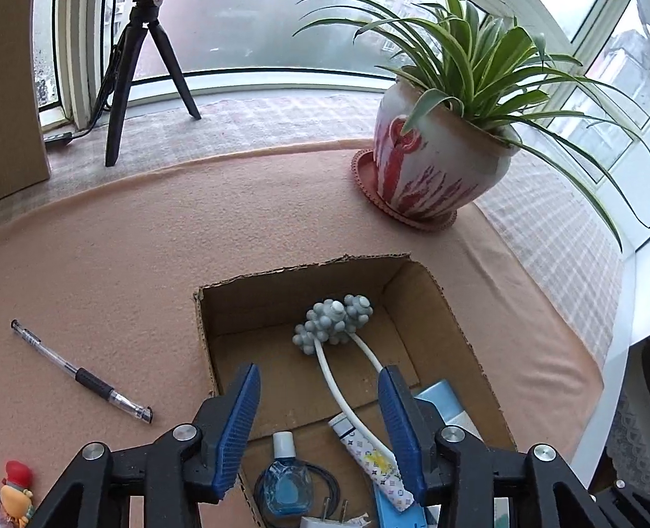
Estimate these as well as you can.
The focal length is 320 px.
Q1. Where along the depth axis is the pen at column 81, row 374, counting from the camera, in mm? Use a full sentence.
A1. The pen at column 81, row 374 sits 164mm from the camera.

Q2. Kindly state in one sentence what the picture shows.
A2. The picture shows a gripper with blue pads positioned over an open cardboard box of assorted items, with a potted plant and windows beyond it.

Q3. Determine whether the potted spider plant at column 442, row 158 is positioned farther from the camera than the patterned tube at column 369, row 457.
A3. yes

Q4. What distance is the surface at column 261, row 197 from the camera at, in mm? Use a full sentence.
A4. Judging by eye, the surface at column 261, row 197 is 323mm from the camera.

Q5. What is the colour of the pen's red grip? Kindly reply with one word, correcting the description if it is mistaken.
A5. Black

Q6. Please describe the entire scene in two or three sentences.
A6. An open cardboard box containing a small bottle of blue liquid, a patterned tube, a cable and an object with white stems and grey, bumpy ends sits on a surface covered with a pinkish-beige cloth. A pen and part of a colourful toy lie to the left, while a leafy plant in a painted pot and a black tripod stand near the windows. Two black gripper jaws with blue pads extend into view from the bottom.

